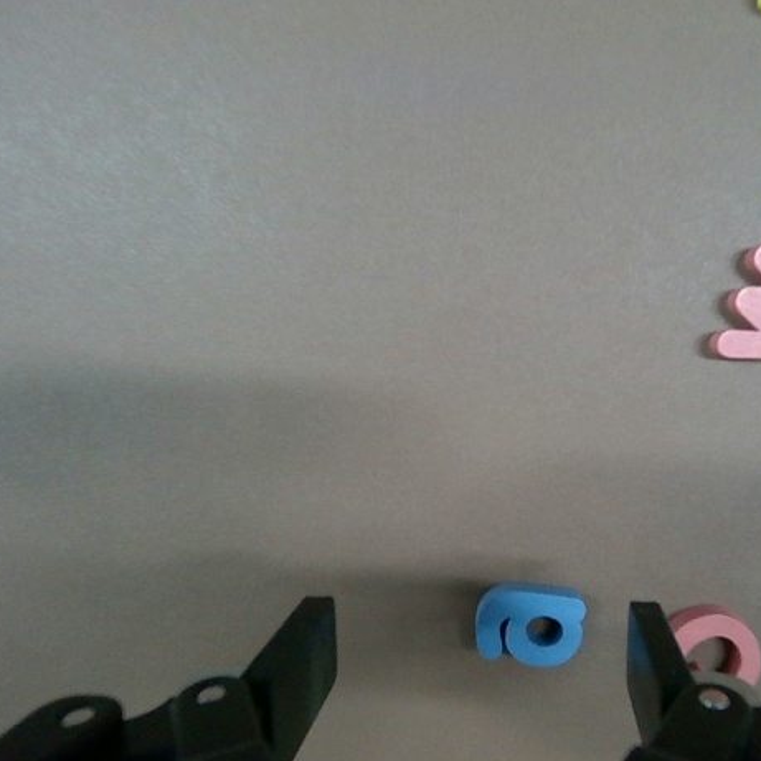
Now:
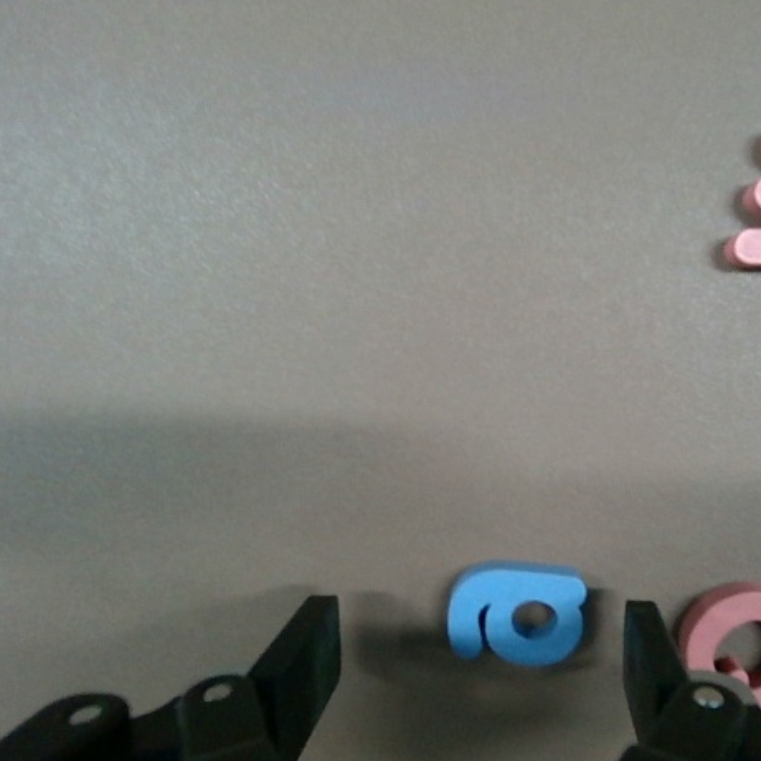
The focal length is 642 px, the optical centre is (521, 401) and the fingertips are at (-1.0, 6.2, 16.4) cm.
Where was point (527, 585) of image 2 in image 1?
[539, 603]
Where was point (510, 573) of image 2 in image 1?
[527, 594]
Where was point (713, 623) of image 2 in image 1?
[684, 638]
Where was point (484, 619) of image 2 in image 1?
[504, 628]
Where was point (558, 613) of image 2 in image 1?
[563, 626]
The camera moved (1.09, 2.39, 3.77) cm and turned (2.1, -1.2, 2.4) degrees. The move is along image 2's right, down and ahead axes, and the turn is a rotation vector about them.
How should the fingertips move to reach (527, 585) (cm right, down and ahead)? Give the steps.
Same point in image 1: (539, 603)
Lens distortion: small
With the camera's turn undone = (539, 603) rotated by (-2.1, 1.2, -2.4) degrees = (562, 628)
Shift in y = 628 - 585 = 43 px
Pixels from centre = 628 - 401 = 227 px
Depth = (focal length * move down - pixels from centre * move ahead) / shift = (642 * 2.39 - 227 * 3.77) / 43 = (1534.38 - 855.79) / 43 = 678.59 / 43 = 15.8 cm
Right of the camera = (x - centre x) * depth / focal length = (527 - 521) * 15.8 / 642 = 0.1 cm
Down from the camera = (y - centre y) * depth / focal length = (585 - 401) * 15.8 / 642 = 4.5 cm
From the fingertips = (right, down, depth) - fingertips = (0.1, 4.5, 15.8) - (-1.0, 6.2, 16.4) = (1.1, -1.7, -0.6) cm
Is that point where the fingertips would close? maybe
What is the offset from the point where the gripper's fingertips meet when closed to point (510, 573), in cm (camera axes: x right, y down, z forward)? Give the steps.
Same point in image 1: (527, 594)
Lens distortion: small
With the camera's turn undone = (527, 594) rotated by (-2.1, 1.2, -2.4) degrees = (549, 619)
Shift in y = 619 - 573 = 46 px
Pixels from centre = 619 - 401 = 218 px
Depth = (focal length * move down - pixels from centre * move ahead) / shift = (642 * 2.39 - 218 * 3.77) / 46 = (1534.38 - 821.86) / 46 = 712.52 / 46 = 15.5 cm
Right of the camera = (x - centre x) * depth / focal length = (510 - 521) * 15.5 / 642 = -0.3 cm
Down from the camera = (y - centre y) * depth / focal length = (573 - 401) * 15.5 / 642 = 4.2 cm
From the fingertips = (right, down, depth) - fingertips = (-0.3, 4.2, 15.5) - (-1.0, 6.2, 16.4) = (0.7, -2.0, -0.9) cm
Is that point where the fingertips would close? no
